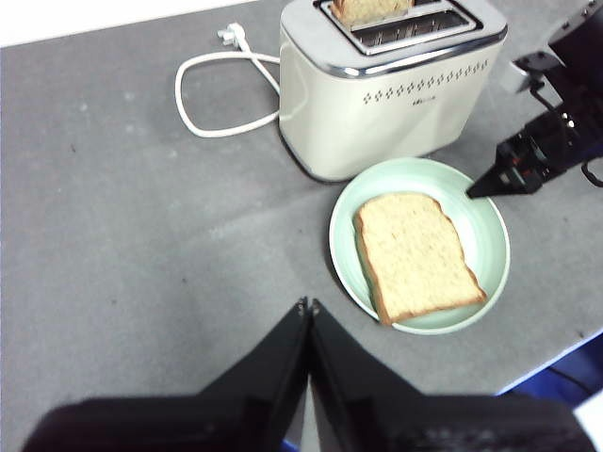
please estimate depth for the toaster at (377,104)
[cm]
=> 45.5 cm
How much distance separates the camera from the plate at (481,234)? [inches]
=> 20.1 in
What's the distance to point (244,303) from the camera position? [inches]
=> 18.3 in
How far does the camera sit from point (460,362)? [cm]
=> 44.1 cm
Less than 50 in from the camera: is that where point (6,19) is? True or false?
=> True
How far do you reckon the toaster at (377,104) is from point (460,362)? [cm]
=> 28.3 cm
